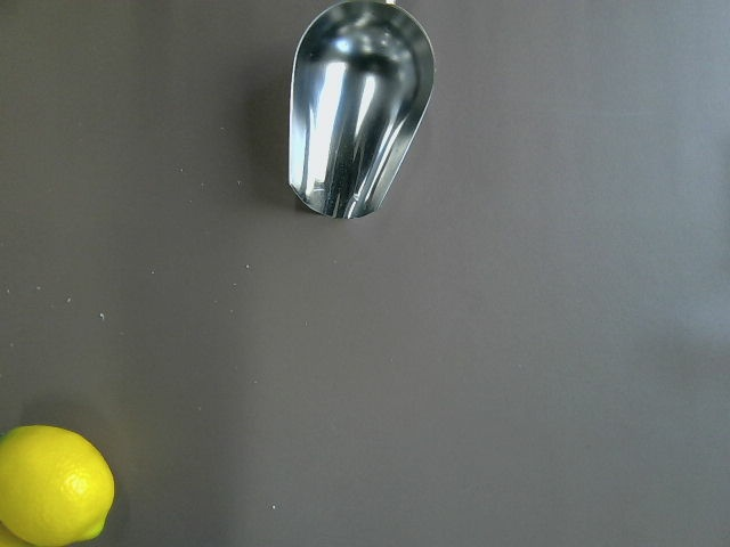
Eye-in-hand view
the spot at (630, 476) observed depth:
40.0 centimetres
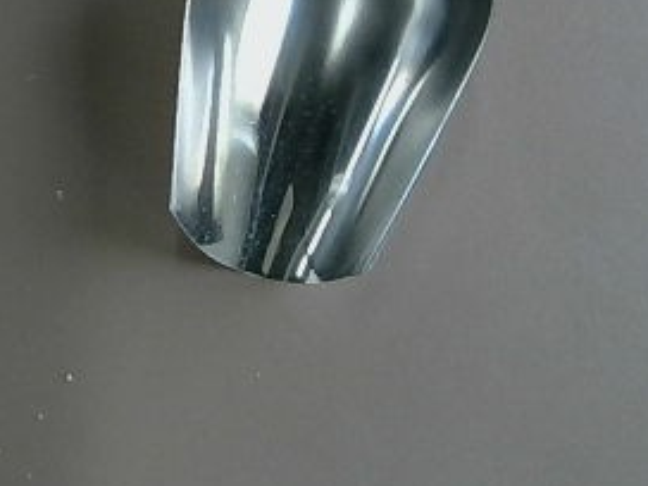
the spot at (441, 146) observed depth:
39.1 centimetres
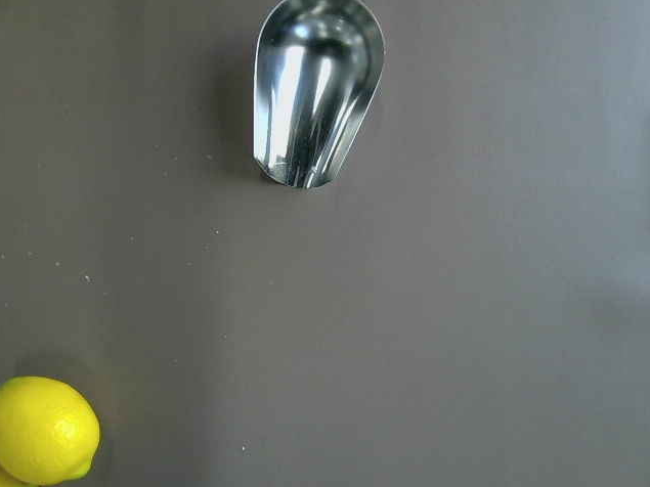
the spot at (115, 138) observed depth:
39.1 centimetres
